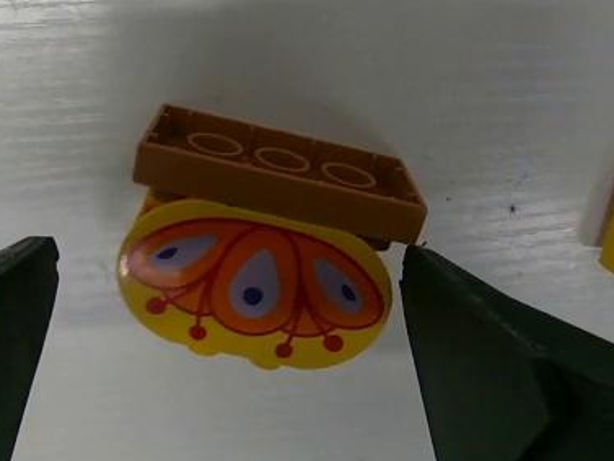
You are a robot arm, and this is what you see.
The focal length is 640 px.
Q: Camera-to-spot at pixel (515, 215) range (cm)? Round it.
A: 18 cm.
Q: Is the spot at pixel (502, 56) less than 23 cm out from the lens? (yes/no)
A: Yes.
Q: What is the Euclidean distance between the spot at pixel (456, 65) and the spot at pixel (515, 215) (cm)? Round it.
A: 4 cm.
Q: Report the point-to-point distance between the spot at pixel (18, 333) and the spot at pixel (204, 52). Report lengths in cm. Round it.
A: 8 cm.
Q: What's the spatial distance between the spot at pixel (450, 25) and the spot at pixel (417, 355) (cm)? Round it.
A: 8 cm.
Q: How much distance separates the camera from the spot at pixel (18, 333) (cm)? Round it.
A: 13 cm.
